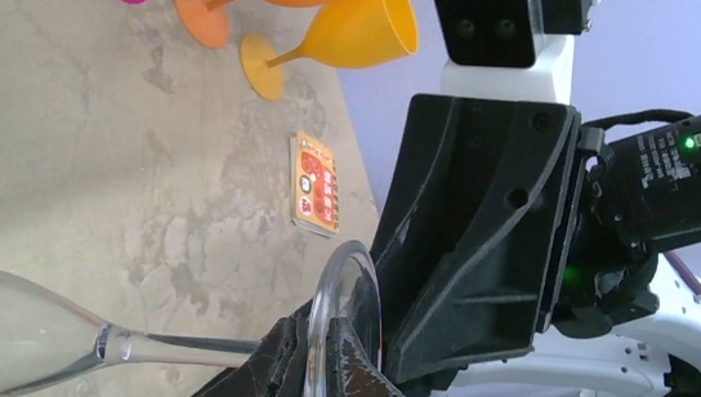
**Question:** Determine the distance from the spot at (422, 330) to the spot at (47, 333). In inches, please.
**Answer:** 10 in

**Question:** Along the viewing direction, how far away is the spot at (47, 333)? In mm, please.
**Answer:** 325 mm

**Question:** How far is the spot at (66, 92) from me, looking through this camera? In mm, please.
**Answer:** 384 mm

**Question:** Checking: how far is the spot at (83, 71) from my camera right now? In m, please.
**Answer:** 0.40 m

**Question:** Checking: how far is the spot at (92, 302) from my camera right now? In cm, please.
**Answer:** 36 cm

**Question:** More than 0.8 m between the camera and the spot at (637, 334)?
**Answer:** nope

